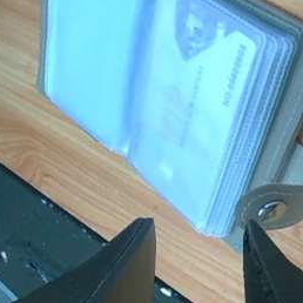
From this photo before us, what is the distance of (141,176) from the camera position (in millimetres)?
248

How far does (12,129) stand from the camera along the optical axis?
36.3 centimetres

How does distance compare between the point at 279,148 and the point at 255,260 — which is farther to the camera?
the point at 279,148

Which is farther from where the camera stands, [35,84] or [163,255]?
[35,84]

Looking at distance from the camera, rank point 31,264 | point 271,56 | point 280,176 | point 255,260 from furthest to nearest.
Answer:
point 31,264 → point 280,176 → point 271,56 → point 255,260

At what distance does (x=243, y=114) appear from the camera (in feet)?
0.604

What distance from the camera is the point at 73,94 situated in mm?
270

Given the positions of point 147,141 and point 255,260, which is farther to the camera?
point 147,141

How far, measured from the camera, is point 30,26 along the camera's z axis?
12.03 inches

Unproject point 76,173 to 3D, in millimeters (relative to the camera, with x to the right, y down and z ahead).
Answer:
(-44, 13, 316)

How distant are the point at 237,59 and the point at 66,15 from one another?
0.108 metres

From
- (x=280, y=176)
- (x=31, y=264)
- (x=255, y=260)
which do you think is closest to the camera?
(x=255, y=260)

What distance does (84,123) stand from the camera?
0.271 metres

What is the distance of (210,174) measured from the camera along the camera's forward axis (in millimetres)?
207

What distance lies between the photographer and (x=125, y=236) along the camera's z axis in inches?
4.94

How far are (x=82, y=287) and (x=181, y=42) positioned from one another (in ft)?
0.422

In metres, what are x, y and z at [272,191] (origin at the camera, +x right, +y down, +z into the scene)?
(0.041, 0.013, 0.165)

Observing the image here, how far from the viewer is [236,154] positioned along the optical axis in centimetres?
19.4

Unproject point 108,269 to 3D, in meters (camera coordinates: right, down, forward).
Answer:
(-0.008, 0.024, 0.102)

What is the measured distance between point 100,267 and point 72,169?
0.713 feet

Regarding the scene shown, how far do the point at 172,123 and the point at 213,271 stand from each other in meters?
0.080

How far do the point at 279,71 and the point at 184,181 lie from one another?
2.75 inches

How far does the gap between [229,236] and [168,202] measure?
0.034 metres
